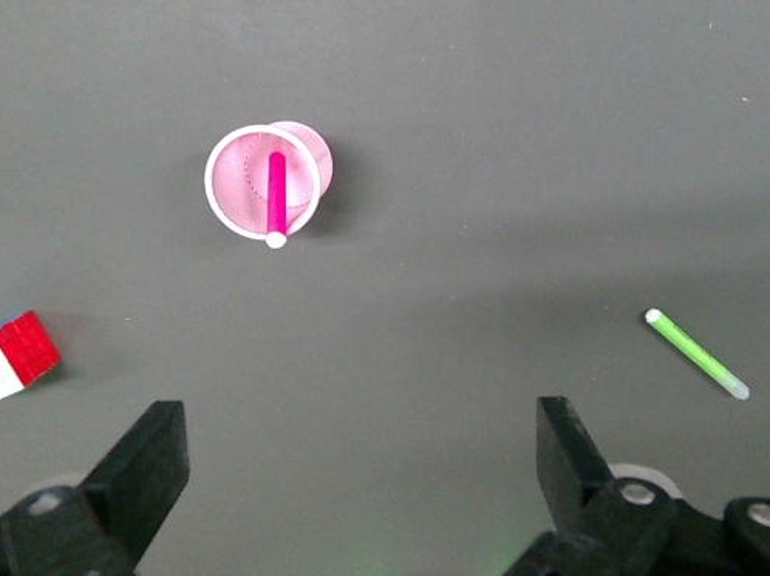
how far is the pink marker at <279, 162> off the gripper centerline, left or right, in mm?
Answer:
About 94 millimetres to the left, I think.
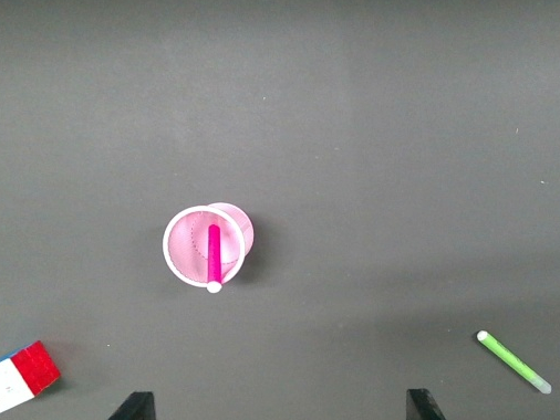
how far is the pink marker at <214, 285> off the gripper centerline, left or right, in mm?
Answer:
About 93 millimetres to the left, I think.
